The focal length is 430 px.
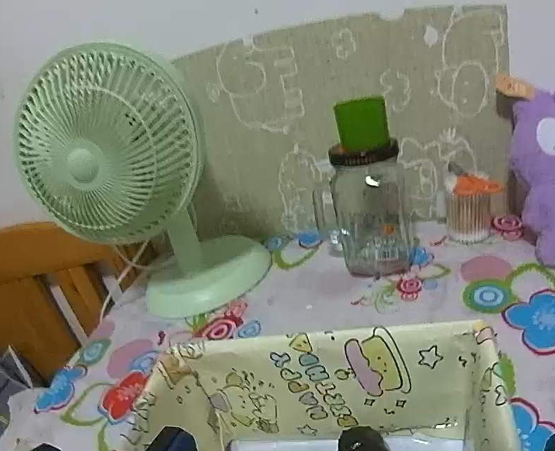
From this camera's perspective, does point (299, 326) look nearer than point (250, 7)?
Yes

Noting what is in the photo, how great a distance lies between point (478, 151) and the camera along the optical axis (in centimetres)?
50.5

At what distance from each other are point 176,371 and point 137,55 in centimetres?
26.8

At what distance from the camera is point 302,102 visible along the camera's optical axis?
0.55 metres

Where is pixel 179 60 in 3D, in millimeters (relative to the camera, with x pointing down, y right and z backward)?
(-230, -143, -561)

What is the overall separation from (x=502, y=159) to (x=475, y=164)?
37mm

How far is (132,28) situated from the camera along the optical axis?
553 millimetres

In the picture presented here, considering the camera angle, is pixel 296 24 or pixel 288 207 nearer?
pixel 296 24

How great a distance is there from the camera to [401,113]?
517mm

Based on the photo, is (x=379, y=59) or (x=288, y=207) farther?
(x=288, y=207)

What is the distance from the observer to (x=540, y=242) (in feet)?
1.29

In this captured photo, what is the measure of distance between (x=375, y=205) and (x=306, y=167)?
0.594 feet

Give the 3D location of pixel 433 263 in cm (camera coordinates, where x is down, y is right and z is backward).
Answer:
(3.9, 17.1, -45.2)

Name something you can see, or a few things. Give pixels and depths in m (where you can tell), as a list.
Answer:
- wooden headboard [7,287]: 0.805 m
- glass jar [373,213]
- green fan [109,146]: 0.374 m
- yellow box [499,413]: 0.151 m

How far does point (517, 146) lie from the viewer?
426mm

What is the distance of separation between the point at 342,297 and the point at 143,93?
28.2 centimetres

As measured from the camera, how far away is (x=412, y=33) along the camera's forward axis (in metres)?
0.47

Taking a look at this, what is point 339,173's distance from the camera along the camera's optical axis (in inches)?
16.91
